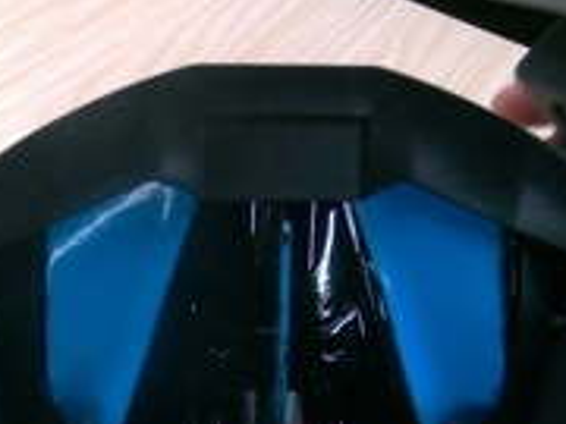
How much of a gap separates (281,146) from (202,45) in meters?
0.33

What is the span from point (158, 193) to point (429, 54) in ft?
1.24

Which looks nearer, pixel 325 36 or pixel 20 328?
pixel 20 328

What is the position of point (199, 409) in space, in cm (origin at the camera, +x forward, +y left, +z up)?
(7.8, 1.0, -2.3)

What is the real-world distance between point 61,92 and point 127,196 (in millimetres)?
285

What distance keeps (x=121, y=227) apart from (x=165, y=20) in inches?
13.82

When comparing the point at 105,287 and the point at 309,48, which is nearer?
the point at 105,287

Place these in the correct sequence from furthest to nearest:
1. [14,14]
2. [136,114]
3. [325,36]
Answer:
[325,36], [14,14], [136,114]

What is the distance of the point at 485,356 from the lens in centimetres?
8.0

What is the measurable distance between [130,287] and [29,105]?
276mm

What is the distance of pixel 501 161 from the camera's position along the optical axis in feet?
0.24

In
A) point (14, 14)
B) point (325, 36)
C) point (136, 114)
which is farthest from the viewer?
point (325, 36)

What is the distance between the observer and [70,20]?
1.256 feet

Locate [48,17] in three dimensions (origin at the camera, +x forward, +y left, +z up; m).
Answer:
(0.381, 0.134, 0.111)

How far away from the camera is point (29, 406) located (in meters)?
0.08

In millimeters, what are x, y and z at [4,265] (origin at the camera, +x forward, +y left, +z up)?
(73, 31, -6)

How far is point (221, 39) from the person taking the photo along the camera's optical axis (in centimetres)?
39.6

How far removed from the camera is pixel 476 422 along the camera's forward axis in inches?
3.16

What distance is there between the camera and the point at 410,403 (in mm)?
79

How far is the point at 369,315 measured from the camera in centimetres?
7.7

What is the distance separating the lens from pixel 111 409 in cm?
7.6
